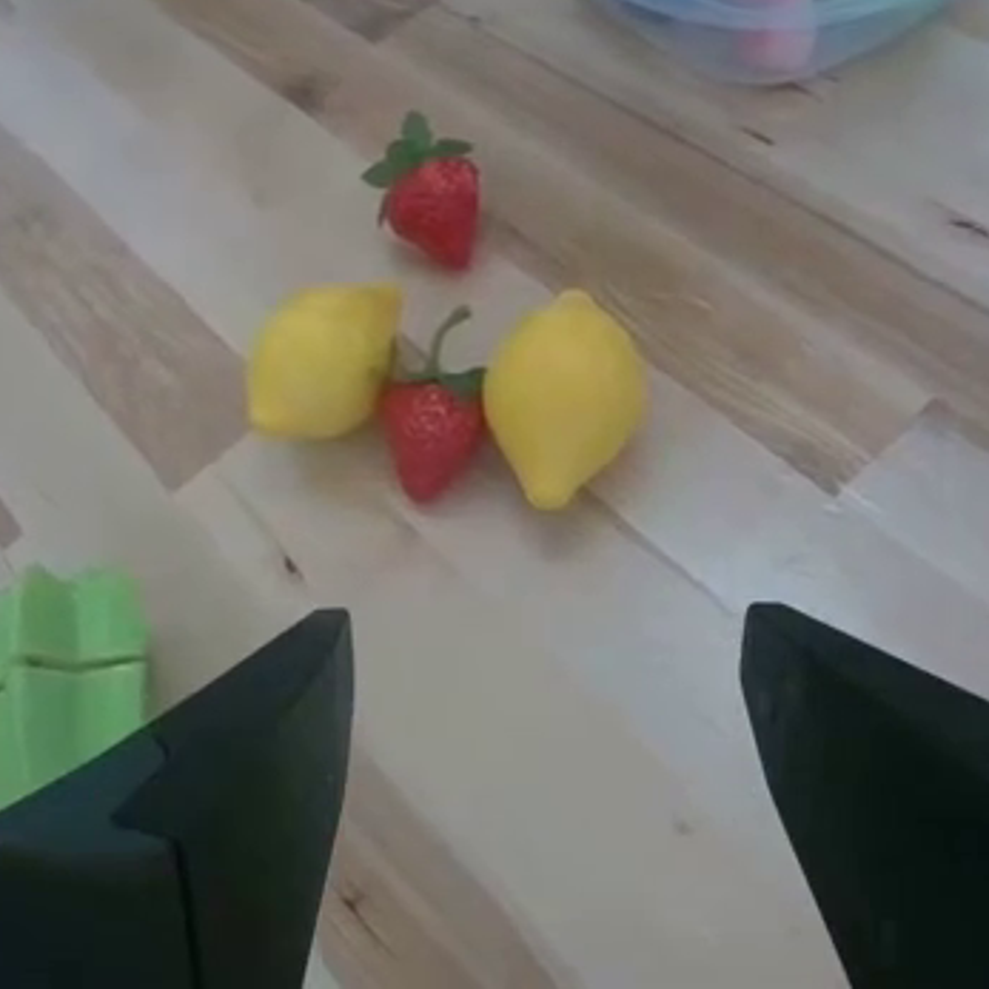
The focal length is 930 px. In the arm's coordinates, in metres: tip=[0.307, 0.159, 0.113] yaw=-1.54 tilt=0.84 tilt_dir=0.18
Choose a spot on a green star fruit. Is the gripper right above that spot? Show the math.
Green star fruit: at (55, 662)
Going straight down, the gripper lands at: (599, 803)
Error right in the image ≈ -0.131 m
Error up in the image ≈ 0.032 m
Image right, in the arm's axes = (cos(yaw), sin(yaw)) = (cos(-1.54), sin(-1.54)) = (0.031, -1.000)
Image up, in the arm's axes = (-sin(yaw), cos(yaw)) = (1.000, 0.031)
Move = error right × image right + error up × image up = -0.131 × (0.031, -1.000) + 0.032 × (1.000, 0.031) = (0.028, 0.132) m
New position = tip + move = (0.307, 0.159) + (0.028, 0.132) = (0.335, 0.291) m
Length of the move = √(0.028² + 0.132²) = 0.135 m
Lined up (within 0.02 m)? 0.135 ≥ 0.02, so no
